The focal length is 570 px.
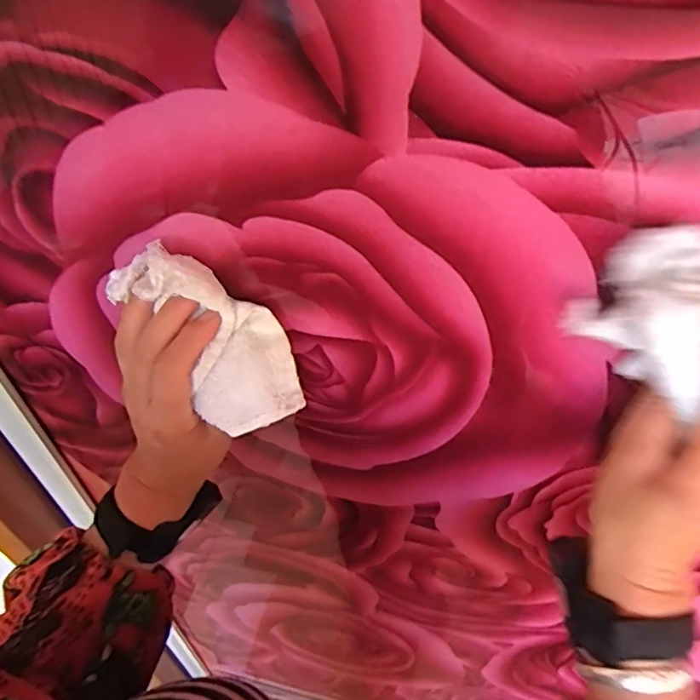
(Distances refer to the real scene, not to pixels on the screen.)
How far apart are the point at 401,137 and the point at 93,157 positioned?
6.79 inches

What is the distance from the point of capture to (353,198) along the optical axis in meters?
0.30

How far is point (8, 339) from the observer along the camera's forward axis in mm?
467

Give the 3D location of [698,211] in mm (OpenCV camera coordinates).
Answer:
(158, -63, 261)

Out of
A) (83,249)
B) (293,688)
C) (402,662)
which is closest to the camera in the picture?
(83,249)

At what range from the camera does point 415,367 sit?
0.38 meters

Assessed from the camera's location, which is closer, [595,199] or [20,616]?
[595,199]

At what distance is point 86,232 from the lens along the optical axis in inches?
14.52

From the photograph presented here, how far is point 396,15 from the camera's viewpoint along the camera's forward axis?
0.24m

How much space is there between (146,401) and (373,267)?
0.17 m

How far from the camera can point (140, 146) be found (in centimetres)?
30.7

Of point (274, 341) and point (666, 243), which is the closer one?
point (666, 243)

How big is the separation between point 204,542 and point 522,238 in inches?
21.92

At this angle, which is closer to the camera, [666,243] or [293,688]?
[666,243]

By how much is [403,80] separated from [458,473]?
0.31m

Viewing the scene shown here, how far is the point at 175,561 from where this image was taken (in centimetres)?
75.4

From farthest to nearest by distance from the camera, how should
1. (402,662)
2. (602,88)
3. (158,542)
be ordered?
(402,662)
(158,542)
(602,88)

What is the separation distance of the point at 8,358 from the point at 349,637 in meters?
0.60

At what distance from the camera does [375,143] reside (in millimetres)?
275

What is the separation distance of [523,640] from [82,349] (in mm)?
588

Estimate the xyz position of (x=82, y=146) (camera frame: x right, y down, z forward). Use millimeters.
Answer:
(-145, -110, 310)

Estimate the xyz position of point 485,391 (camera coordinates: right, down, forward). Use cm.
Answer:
(9.1, 2.8, 38.3)

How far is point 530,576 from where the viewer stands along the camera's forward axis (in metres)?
0.56
